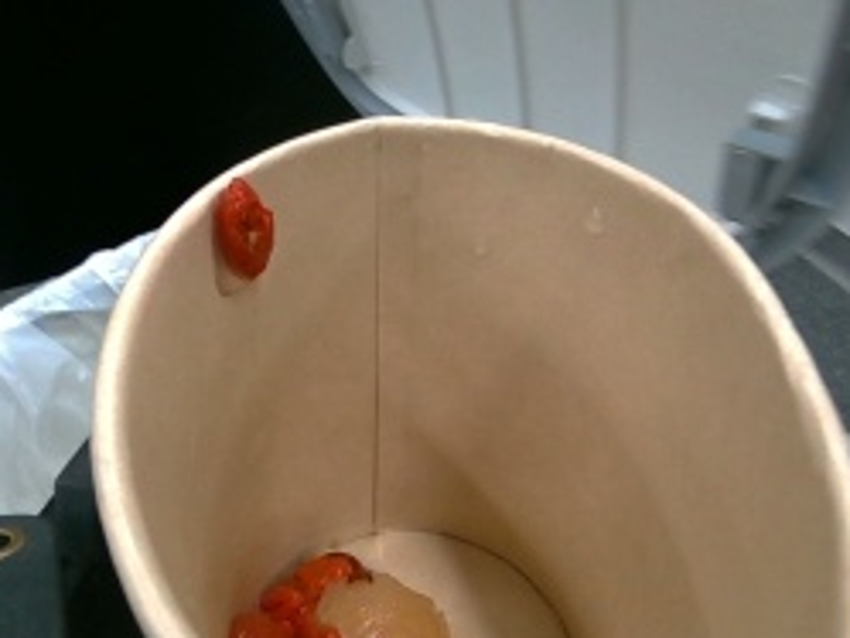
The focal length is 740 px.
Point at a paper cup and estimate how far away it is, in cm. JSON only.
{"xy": [500, 370], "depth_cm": 14.1}
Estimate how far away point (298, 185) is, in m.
0.10
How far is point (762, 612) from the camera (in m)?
0.07
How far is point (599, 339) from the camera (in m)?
0.11
